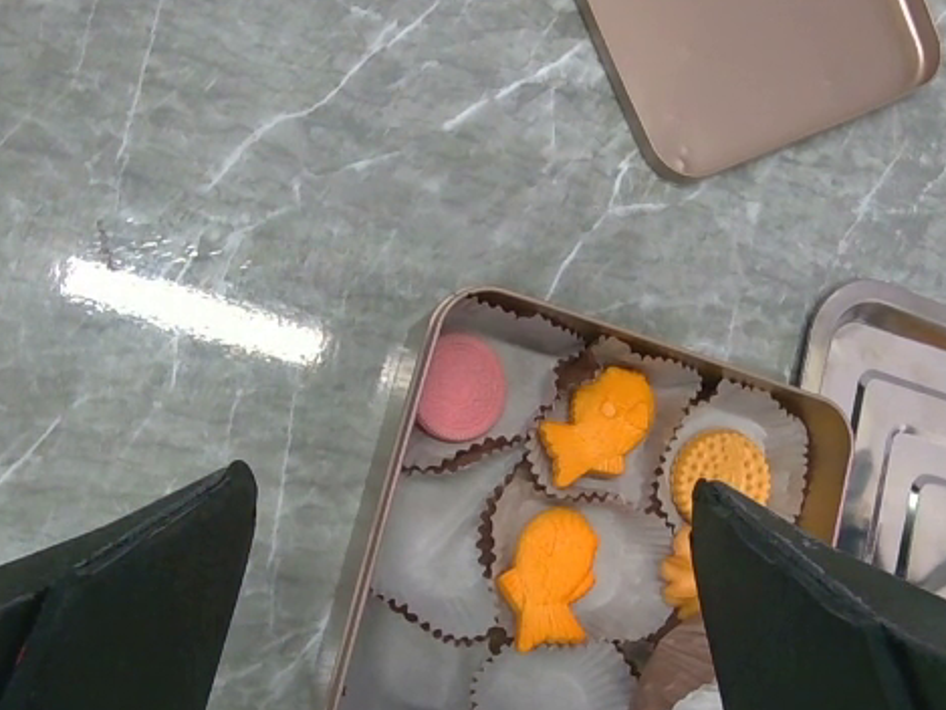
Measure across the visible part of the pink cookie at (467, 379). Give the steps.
Actual span ≈ 4.5 cm
Edges: (452, 440), (479, 337)
Span in the image = √((479 - 452)² + (440 - 337)²) = 106 px
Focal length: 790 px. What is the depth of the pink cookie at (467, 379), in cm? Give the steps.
Depth = focal length · actual span / span in the image = 790 · 4.5 / 106 = 33.5 cm
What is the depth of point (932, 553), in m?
0.40
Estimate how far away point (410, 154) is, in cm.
33.9
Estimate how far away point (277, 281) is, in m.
0.32
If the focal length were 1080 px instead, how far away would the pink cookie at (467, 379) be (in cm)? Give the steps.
Depth = focal length · actual span / span in the image = 1080 · 4.5 / 106 = 45.8 cm
